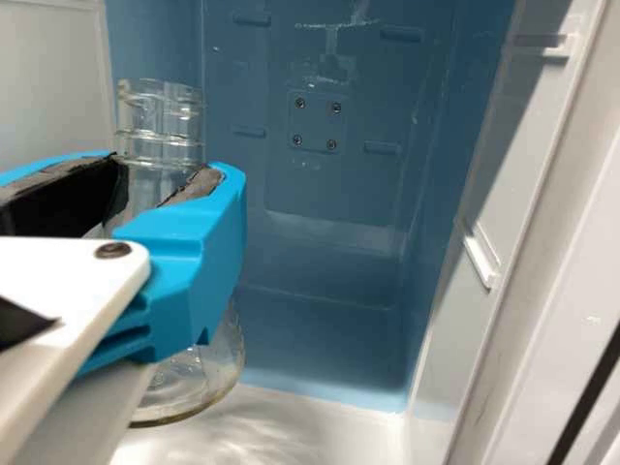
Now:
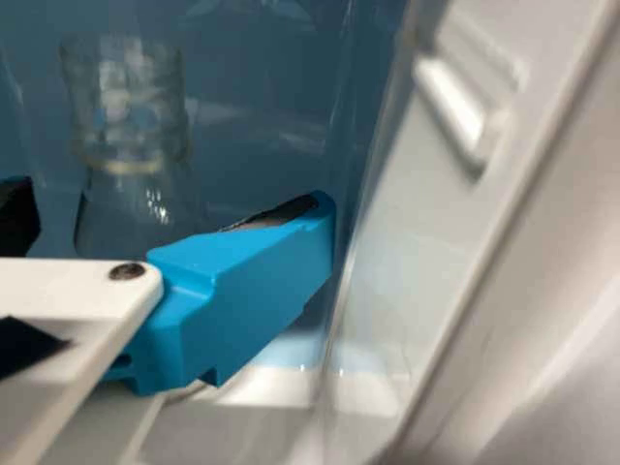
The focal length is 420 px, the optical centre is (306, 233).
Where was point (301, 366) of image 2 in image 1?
[402, 420]
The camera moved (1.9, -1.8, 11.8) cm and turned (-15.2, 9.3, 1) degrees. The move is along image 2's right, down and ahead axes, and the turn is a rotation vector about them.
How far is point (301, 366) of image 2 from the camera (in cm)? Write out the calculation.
Match in image 1: (402, 420)
Lens distortion: small
Corrected for the turn = (402, 420) rotated by (15.2, -9.3, -1) degrees = (329, 294)
Shift in y = 294 − 366 = -72 px
Pixels from centre = 294 − 233 = 61 px
Depth = (focal length × move down − pixels from centre × move ahead) / shift = (420 × (-1.8) − 61 × 11.8) / (-72) = (-756 − 719.8) / (-72) = -1475.8 / (-72) = 20.5 cm
